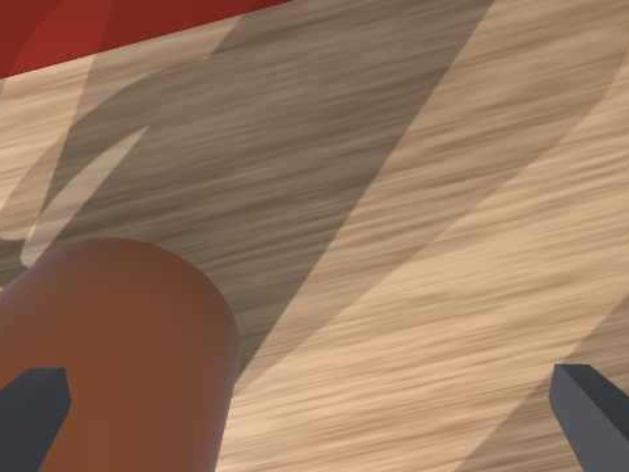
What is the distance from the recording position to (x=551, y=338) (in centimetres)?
19.2

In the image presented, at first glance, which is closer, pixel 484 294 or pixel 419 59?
pixel 419 59

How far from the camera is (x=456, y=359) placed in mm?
195

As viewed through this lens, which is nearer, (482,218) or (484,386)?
(482,218)

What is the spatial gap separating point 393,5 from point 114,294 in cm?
11.1

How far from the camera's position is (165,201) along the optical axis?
0.17m

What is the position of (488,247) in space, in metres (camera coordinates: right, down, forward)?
(0.058, 0.004, 0.181)

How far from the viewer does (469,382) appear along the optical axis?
0.651 ft

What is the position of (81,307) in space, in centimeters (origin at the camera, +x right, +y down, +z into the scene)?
(-5.7, 1.7, 13.5)

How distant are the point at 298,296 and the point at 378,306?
28 millimetres

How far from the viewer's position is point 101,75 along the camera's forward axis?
16.2cm

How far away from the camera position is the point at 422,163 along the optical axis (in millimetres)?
171

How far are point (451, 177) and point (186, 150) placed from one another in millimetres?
83

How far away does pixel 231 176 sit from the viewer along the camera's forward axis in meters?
0.17

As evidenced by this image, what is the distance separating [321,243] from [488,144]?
0.200 ft

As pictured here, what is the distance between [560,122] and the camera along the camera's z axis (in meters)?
0.17

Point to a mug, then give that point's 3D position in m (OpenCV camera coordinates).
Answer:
[113, 349], at (-0.045, 0.026, 0.125)
